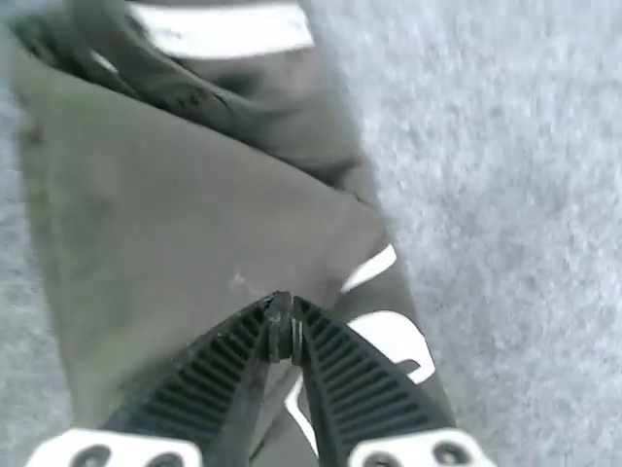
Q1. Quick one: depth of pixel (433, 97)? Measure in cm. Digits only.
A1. 16.4

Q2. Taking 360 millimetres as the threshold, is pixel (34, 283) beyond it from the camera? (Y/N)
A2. N

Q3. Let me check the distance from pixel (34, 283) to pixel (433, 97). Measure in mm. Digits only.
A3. 158

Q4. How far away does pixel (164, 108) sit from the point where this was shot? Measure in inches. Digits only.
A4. 5.4

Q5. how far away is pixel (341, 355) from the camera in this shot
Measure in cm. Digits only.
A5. 10.3

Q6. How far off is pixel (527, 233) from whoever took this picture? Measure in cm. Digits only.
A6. 18.1

